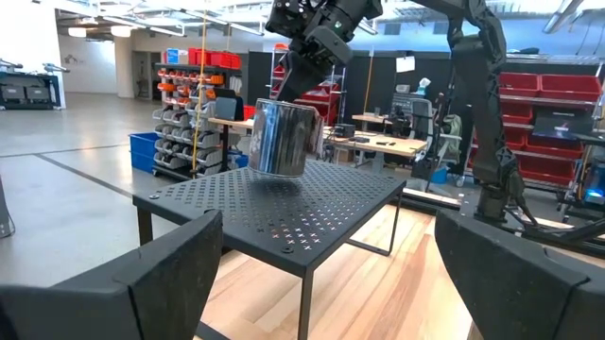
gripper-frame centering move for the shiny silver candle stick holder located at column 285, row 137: 36 mm left and 34 mm down
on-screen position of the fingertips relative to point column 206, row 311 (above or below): above
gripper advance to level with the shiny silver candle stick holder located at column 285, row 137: 281 mm
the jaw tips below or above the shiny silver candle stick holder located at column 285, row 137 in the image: below
